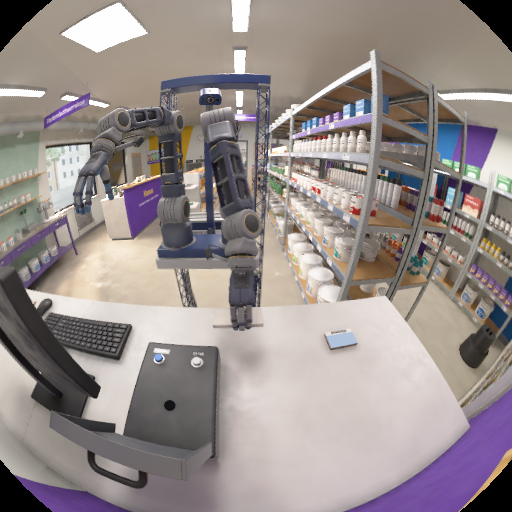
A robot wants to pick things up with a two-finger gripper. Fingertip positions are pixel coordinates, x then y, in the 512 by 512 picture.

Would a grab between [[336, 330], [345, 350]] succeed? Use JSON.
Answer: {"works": true}

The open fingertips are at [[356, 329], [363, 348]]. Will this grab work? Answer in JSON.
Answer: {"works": false, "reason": "misses"}

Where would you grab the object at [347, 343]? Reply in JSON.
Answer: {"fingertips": [[337, 329], [347, 351]]}

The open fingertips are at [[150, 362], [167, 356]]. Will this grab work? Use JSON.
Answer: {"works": true}

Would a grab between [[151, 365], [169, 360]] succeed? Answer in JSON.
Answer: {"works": false, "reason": "slips"}

